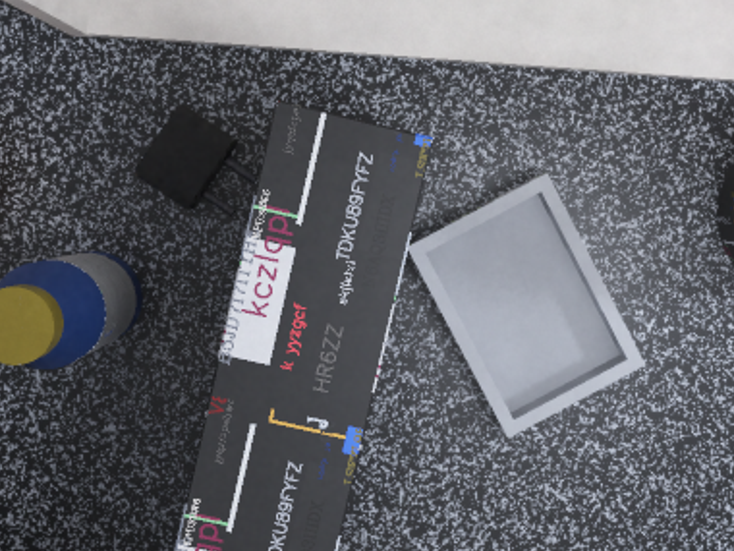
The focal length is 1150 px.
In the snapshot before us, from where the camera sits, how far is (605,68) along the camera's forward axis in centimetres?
55.4

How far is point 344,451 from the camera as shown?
421mm

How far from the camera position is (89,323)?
0.483 meters

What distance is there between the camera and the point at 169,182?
0.553 meters

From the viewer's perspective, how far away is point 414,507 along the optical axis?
0.580 metres

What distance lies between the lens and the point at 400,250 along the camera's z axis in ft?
1.363

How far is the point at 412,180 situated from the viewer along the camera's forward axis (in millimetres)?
414

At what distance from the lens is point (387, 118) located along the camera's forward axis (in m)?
0.567

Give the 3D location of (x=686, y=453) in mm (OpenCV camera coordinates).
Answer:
(163, 91, 576)

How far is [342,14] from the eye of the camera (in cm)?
55.4

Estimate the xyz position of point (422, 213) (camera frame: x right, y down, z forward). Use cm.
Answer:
(2.8, -3.1, 57.0)
